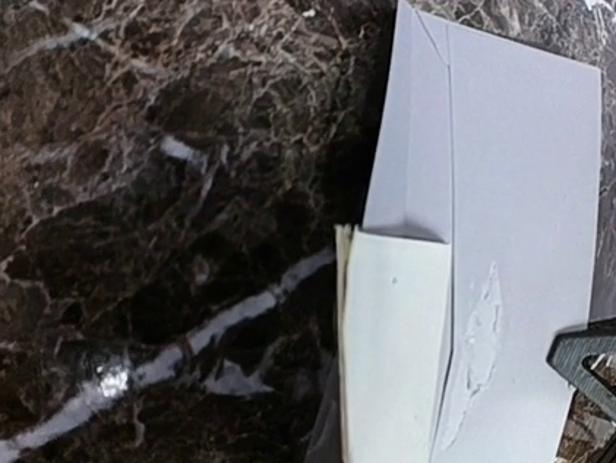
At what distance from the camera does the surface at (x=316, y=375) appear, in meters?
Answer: approx. 0.132 m
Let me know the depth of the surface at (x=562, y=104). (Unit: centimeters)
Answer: approx. 18.2 cm
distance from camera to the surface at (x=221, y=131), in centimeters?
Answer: approx. 10.4 cm
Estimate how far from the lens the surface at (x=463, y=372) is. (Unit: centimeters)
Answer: approx. 16.5 cm
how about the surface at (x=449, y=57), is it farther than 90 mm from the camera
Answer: yes
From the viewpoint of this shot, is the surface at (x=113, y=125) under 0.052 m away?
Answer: no
